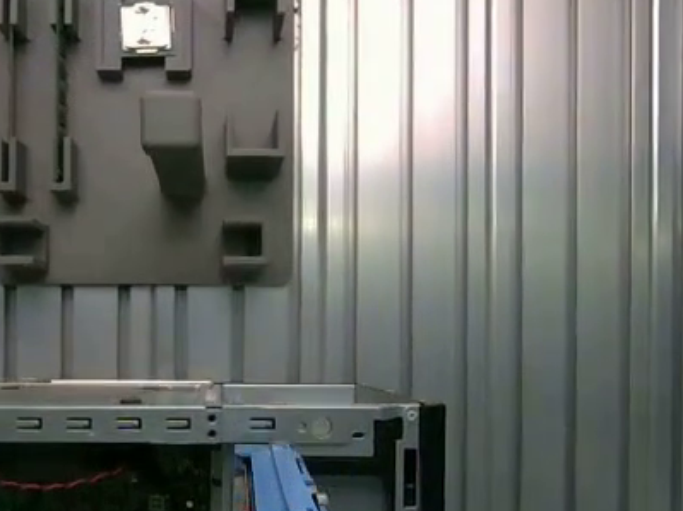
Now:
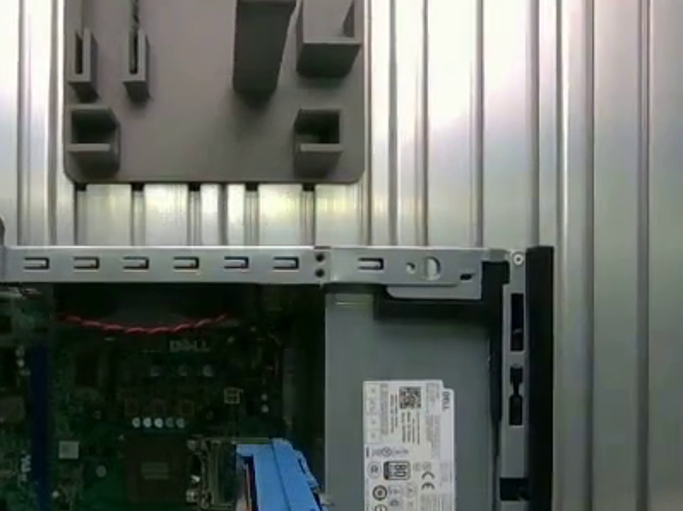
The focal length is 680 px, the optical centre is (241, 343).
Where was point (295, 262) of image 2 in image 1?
[187, 422]
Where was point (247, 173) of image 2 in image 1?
[175, 277]
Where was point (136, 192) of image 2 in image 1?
[66, 293]
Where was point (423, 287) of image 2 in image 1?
[315, 446]
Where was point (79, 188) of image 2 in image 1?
[10, 289]
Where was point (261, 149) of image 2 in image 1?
[189, 252]
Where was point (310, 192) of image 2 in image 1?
[239, 292]
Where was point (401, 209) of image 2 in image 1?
[330, 311]
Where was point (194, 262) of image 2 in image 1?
[87, 422]
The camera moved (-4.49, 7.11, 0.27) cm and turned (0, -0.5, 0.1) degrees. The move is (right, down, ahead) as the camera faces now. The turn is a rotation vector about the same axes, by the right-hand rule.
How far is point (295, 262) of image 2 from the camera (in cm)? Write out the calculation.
In image 1: (187, 422)
Lens distortion: small
Corrected for the turn = (187, 422) rotated by (0, 0.5, -0.1) degrees = (193, 422)
Parallax in y = 422 - 262 = 160 px
Pixels from centre = 422 - 343 = 79 px
Depth = (focal length * move down - pixels from centre * move ahead) / parallax = (680 * 7.11 - 79 * 0.27) / 160 = (4834.8 - 21.33) / 160 = 4813.47 / 160 = 30.1 cm
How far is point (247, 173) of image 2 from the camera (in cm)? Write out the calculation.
In image 1: (175, 277)
Lens distortion: small
Corrected for the turn = (175, 277) rotated by (0, 0.5, -0.1) degrees = (181, 277)
Parallax in y = 277 - 173 = 104 px
Pixels from centre = 277 - 343 = -66 px
Depth = (focal length * move down - pixels from centre * move ahead) / parallax = (680 * 7.11 - (-66) * 0.27) / 104 = (4834.8 - (-17.82)) / 104 = 4852.62 / 104 = 46.7 cm
